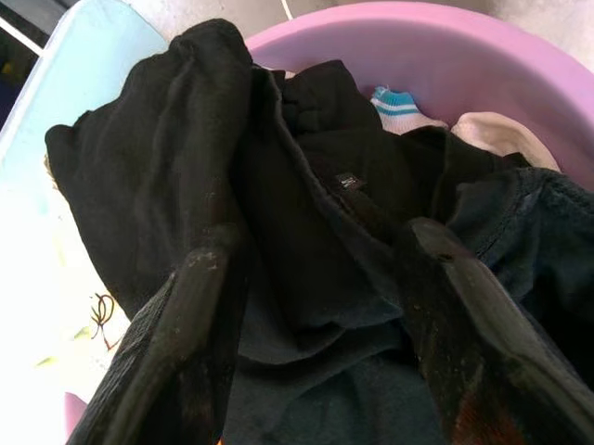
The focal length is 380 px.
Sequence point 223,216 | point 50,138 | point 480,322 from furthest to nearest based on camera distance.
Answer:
point 50,138 → point 223,216 → point 480,322

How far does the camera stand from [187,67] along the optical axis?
0.170m

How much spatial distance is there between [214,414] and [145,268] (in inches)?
3.93

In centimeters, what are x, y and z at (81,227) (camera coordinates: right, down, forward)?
(-10.7, 0.3, 18.3)

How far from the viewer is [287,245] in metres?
0.125

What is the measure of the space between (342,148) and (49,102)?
0.252 metres

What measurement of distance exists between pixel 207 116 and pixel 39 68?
230 mm

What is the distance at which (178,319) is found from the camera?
0.205 ft

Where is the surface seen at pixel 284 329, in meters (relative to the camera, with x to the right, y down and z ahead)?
(-0.005, 0.033, 0.115)

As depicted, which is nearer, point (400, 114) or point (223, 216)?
point (223, 216)

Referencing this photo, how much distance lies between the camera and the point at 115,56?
32.7 cm

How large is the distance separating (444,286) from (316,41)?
0.200m

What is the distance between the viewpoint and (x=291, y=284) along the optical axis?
0.119 meters

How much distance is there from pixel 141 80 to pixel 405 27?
0.444ft

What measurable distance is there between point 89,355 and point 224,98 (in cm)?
15.5

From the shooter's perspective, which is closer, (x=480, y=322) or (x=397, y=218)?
(x=480, y=322)

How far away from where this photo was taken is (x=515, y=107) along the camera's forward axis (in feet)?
0.559

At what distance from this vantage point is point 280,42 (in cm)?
23.7

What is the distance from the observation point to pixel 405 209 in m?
0.152

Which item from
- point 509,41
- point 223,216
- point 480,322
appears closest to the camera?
point 480,322

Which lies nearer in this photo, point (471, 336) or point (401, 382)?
point (471, 336)

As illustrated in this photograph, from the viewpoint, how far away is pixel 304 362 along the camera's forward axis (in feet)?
0.422

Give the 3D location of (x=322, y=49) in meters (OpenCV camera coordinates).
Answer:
(0.013, -0.105, 0.231)
